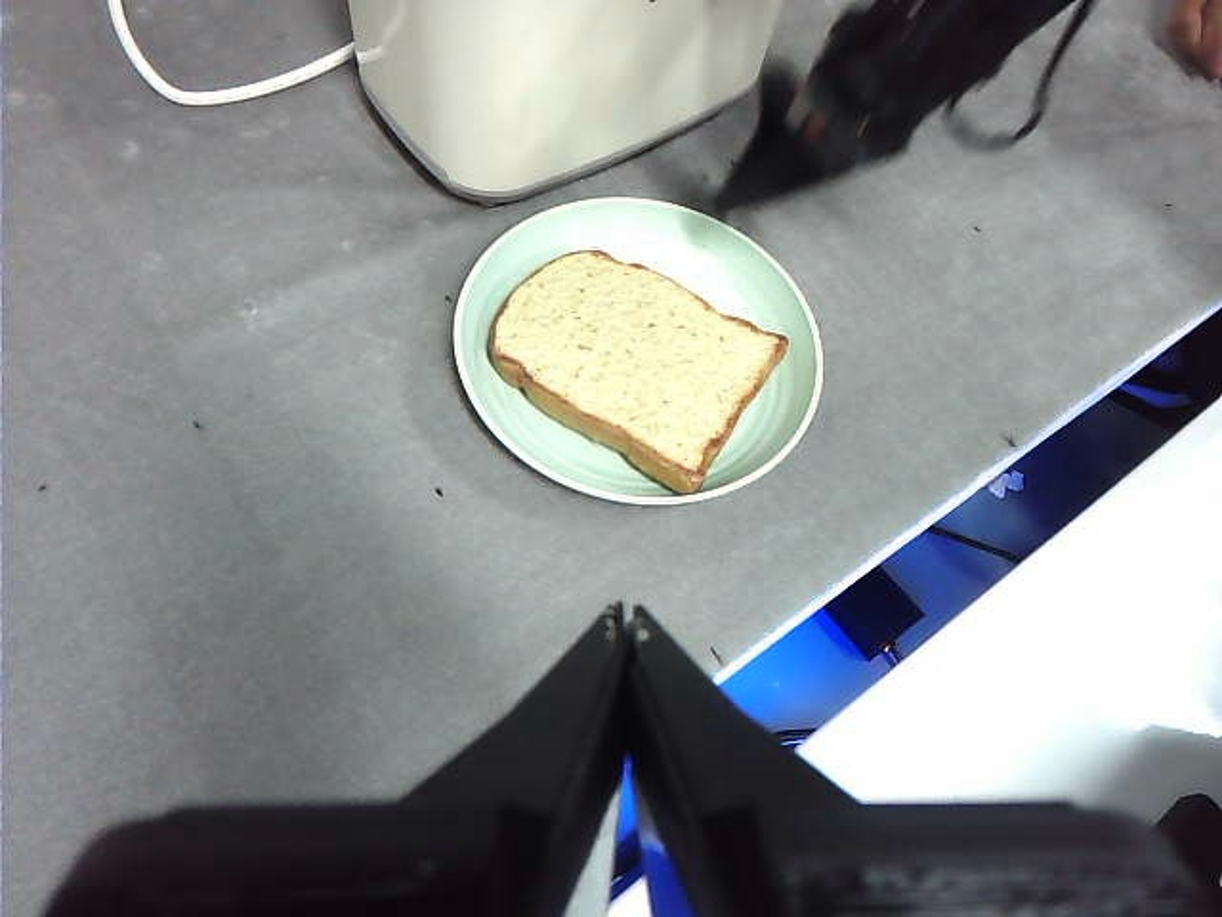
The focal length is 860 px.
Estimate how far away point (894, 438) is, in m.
0.49
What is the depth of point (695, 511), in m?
0.45
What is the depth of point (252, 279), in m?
0.48
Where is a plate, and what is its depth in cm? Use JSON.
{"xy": [764, 308], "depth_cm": 50.4}
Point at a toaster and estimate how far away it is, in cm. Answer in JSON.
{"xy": [556, 79], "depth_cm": 45.2}
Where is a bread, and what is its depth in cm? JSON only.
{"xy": [634, 365], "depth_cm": 46.1}
